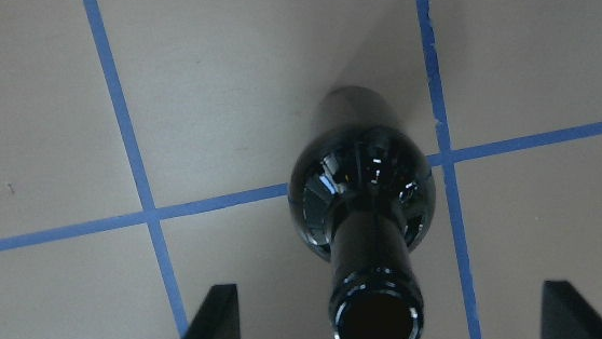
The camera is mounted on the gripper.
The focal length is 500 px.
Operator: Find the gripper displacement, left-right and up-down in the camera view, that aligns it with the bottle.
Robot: Slide 0.3 inches to the left and 0.7 inches up.
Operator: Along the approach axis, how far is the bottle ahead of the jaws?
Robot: Roughly 2.1 inches.
